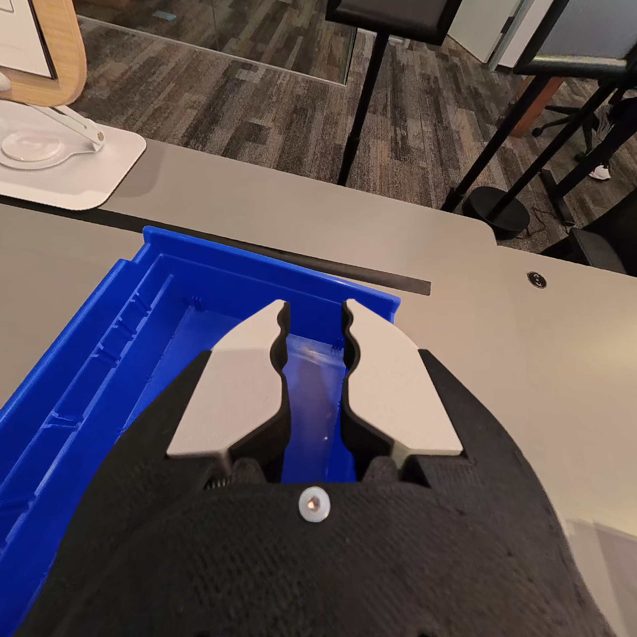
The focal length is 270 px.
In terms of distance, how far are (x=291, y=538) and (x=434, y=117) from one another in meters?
2.820

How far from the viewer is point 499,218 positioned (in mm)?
1545

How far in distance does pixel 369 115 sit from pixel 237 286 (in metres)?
2.334

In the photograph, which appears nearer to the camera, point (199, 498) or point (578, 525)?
point (199, 498)

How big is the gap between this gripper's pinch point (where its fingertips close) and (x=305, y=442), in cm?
16.2

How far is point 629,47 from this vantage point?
434 millimetres

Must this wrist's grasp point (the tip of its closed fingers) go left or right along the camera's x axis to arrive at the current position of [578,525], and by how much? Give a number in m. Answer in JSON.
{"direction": "right", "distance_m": 0.282}

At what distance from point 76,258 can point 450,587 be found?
15.79 inches

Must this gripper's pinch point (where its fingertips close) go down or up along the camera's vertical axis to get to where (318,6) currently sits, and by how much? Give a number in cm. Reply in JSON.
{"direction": "up", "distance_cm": 341.4}

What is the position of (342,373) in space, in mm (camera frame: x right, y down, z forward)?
(26, 59, 287)

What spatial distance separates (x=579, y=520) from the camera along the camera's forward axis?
0.292 meters

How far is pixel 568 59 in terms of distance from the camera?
0.416 metres

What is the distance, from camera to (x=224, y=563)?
43 mm

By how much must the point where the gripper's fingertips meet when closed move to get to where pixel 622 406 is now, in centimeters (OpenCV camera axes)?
(42.1, 12.8, 22.3)

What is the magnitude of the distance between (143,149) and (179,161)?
51 millimetres

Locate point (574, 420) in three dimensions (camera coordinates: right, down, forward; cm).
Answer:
(33.2, 13.3, 34.7)

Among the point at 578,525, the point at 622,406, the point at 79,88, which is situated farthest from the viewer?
the point at 622,406

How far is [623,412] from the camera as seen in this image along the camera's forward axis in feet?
1.197

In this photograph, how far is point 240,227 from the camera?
14.11 inches

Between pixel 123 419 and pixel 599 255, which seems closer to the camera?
pixel 123 419

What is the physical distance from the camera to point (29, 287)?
0.896 feet

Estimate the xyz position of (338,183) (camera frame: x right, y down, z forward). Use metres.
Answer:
(0.064, -0.425, 0.842)

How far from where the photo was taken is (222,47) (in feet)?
6.964

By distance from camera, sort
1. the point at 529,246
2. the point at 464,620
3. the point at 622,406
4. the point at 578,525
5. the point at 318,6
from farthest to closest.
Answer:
1. the point at 318,6
2. the point at 529,246
3. the point at 622,406
4. the point at 578,525
5. the point at 464,620

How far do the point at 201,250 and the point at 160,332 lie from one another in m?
0.093

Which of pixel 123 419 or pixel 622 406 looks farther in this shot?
pixel 622 406

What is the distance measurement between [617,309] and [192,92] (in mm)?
2375
